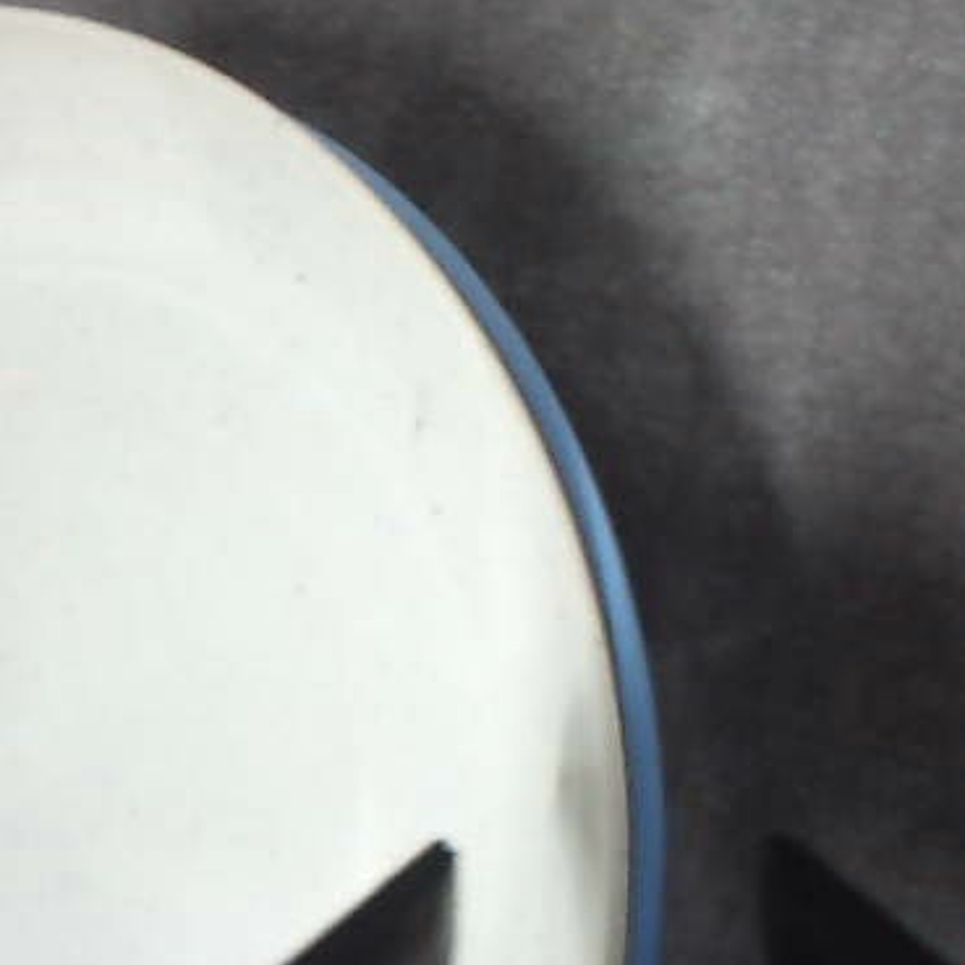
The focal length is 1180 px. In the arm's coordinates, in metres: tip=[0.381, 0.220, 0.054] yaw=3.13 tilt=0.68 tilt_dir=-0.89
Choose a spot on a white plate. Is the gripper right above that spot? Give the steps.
White plate: pixel (87, 495)
Spot straight below the gripper: (613, 878)
Error right in the image ≈ -0.086 m
Error up in the image ≈ 0.049 m
Image right, in the arm's axes = (cos(yaw), sin(yaw)) = (cos(3.13), sin(3.13)) = (-1.000, 0.012)
Image up, in the arm's axes = (-sin(yaw), cos(yaw)) = (-0.012, -1.000)
Move = error right × image right + error up × image up = -0.086 × (-1.000, 0.012) + 0.049 × (-0.012, -1.000) = (0.085, -0.050) m
New position = tip + move = (0.381, 0.220) + (0.085, -0.050) = (0.466, 0.170) m
Length of the move = √(0.085² + (-0.050)²) = 0.099 m
Lined up (within 0.02 m)? 0.099 ≥ 0.02, so no
